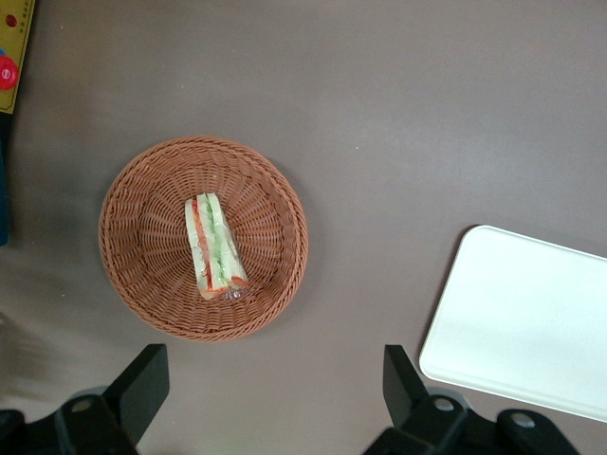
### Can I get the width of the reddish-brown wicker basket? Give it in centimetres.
29.1 centimeters.

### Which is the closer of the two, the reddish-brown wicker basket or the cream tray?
The reddish-brown wicker basket.

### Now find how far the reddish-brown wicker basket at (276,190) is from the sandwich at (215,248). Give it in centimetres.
11.3 centimeters.

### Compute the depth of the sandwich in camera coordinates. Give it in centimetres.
47.5 centimeters.

